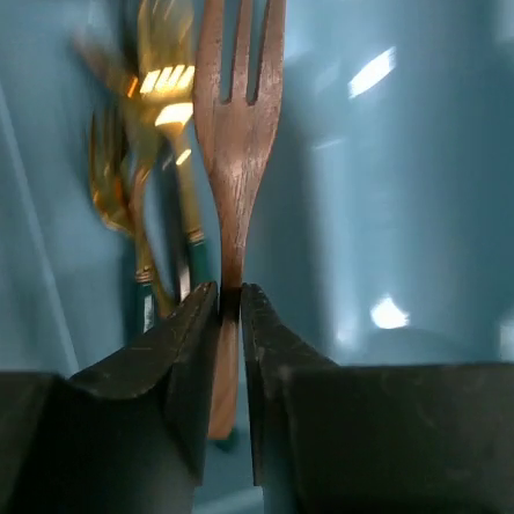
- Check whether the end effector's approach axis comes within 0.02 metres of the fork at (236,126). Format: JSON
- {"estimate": false}
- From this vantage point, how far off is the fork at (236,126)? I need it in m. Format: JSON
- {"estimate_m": 0.133}
